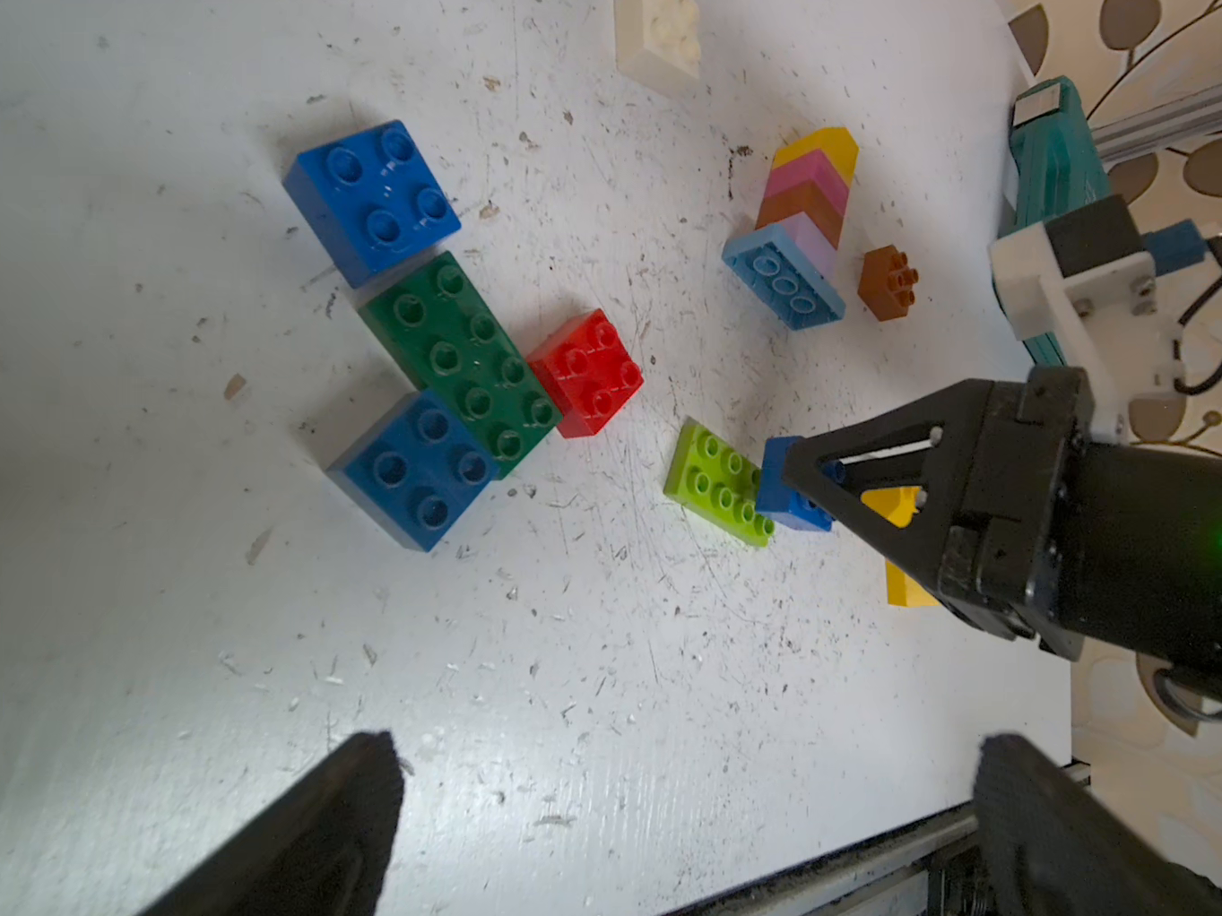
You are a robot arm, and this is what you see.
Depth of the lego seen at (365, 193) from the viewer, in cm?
16.3 centimeters
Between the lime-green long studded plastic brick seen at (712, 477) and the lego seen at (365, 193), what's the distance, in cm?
16.1 centimeters
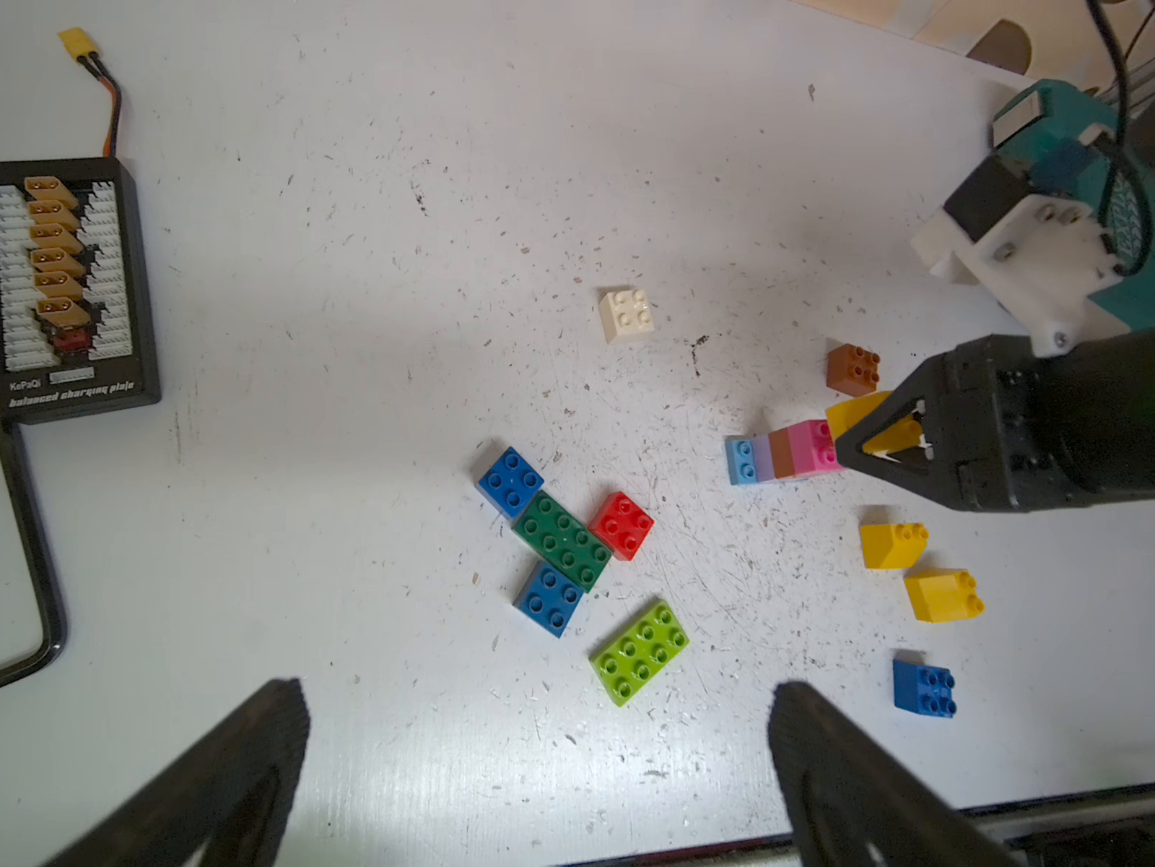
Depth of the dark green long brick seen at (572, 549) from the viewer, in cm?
31.3 centimeters
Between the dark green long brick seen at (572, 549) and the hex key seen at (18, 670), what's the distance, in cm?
29.5 centimeters
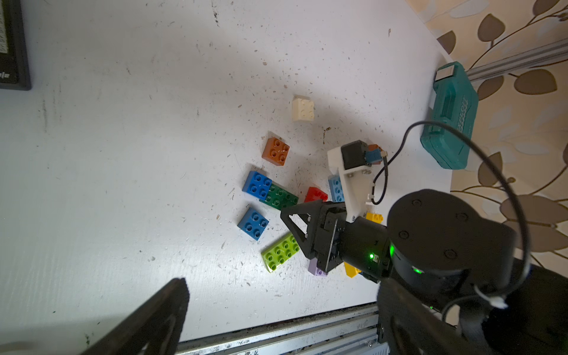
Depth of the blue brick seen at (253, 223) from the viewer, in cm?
28.9 centimeters
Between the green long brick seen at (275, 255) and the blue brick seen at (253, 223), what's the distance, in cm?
6.6 centimeters
